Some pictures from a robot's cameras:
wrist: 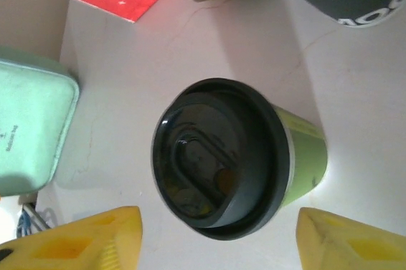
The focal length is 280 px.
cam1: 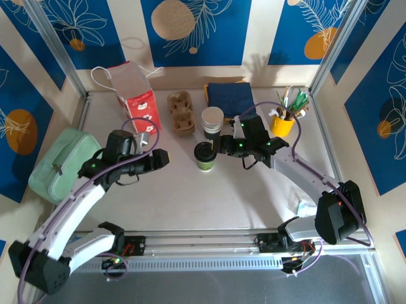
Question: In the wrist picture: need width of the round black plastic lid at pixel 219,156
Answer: around 8.1 centimetres

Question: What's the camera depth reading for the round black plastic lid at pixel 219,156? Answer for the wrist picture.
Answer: around 14.1 centimetres

